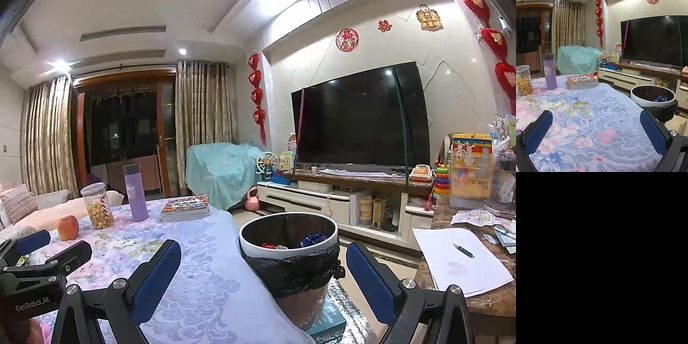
**Given the purple flask near (549, 71) and the point at (519, 23), return the one closer to the camera.**
purple flask near (549, 71)

**How far does the worktop near (600, 122) lie from the point of view of this shot in m?**
0.3

**Report the depth value at the point at (523, 3). In m, please.**
1.5

**Estimate the distance that separates the purple flask near (549, 71) and the worktop near (600, 122). In m, please.**
0.4

**What's the range from the camera to the point at (624, 79) in m?**
1.7

